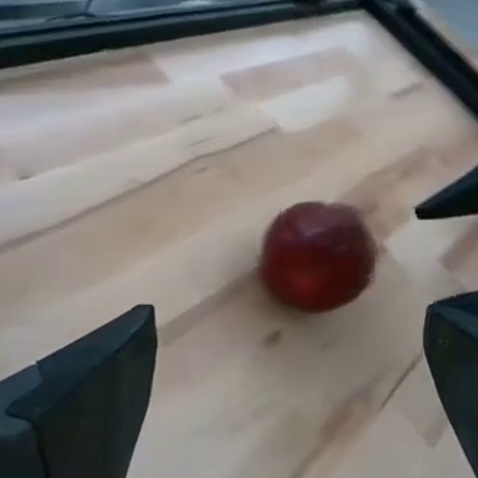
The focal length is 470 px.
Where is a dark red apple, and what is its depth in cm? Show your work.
Location: (319, 244)
Edge pixels: (261, 257), (375, 257)
Size in the image = 375 - 261 = 114 px
True size ~ 7.3 cm
Depth = focal length * true size / size in the image = 470 * 7.3 / 114 = 30.1 cm
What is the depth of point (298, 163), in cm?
43.1
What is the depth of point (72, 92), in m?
0.36
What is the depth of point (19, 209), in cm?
29.7
